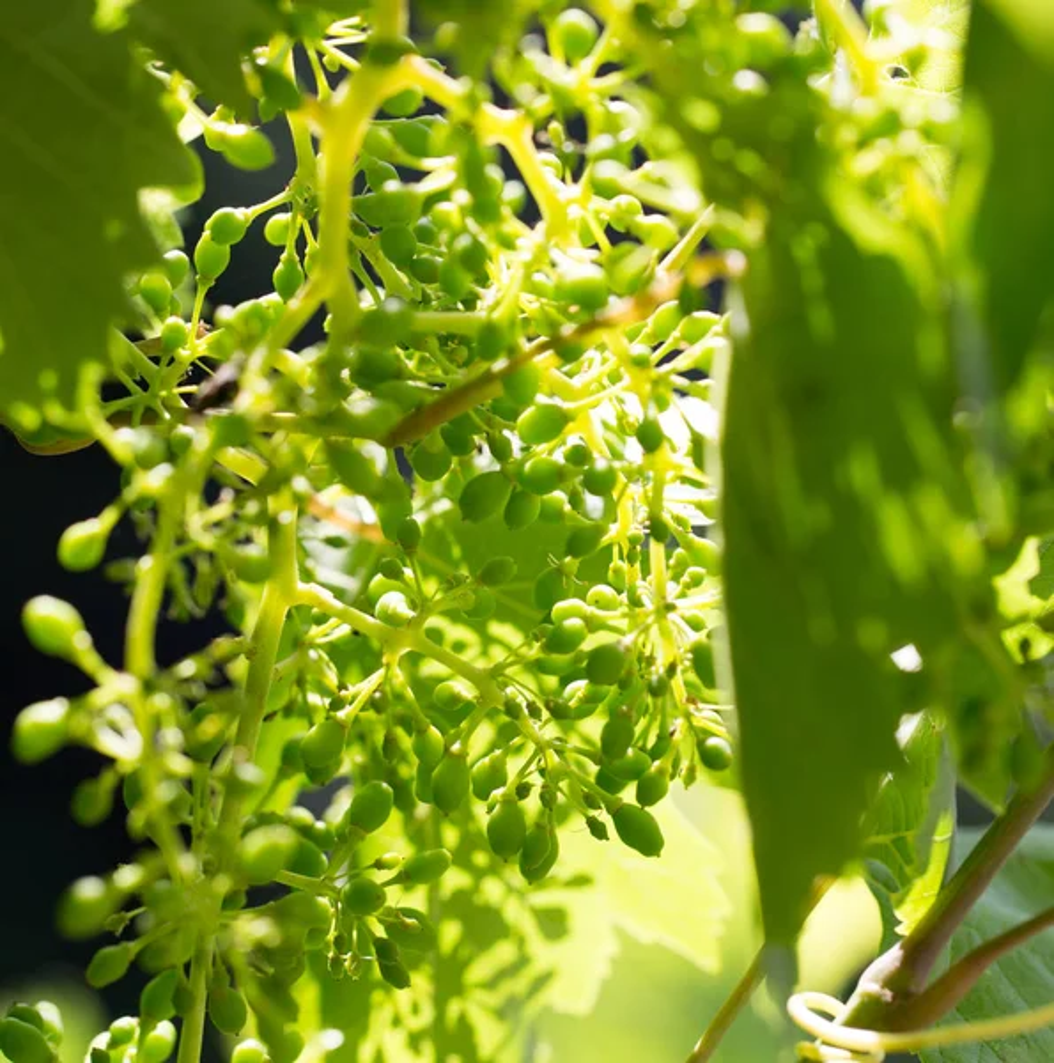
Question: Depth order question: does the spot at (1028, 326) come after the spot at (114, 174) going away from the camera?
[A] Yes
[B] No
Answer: [B] No

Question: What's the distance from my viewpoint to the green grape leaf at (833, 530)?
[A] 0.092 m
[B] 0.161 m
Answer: [B] 0.161 m

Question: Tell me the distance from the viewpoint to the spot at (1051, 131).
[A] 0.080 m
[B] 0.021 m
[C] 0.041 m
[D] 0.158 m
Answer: [D] 0.158 m

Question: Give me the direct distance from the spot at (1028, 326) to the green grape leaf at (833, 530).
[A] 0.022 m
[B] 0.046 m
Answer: [A] 0.022 m

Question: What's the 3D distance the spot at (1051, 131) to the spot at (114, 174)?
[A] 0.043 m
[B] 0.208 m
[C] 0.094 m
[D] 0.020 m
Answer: [C] 0.094 m

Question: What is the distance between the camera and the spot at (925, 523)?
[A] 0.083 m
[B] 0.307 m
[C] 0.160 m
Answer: [C] 0.160 m

